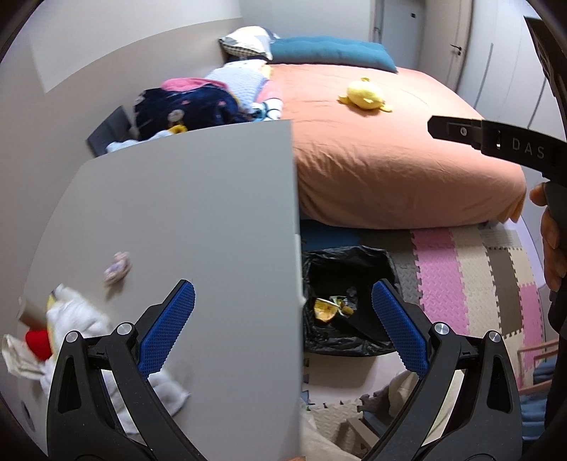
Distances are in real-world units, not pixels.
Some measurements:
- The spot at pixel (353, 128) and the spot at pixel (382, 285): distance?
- Around 33.8 in, point to point.
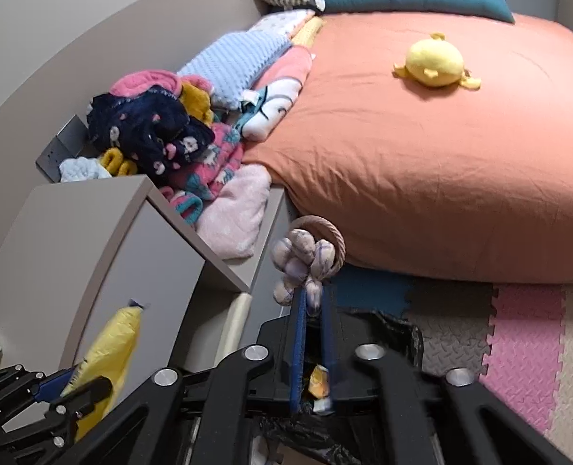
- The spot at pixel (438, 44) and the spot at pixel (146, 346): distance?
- Around 39.6 in, point to point.
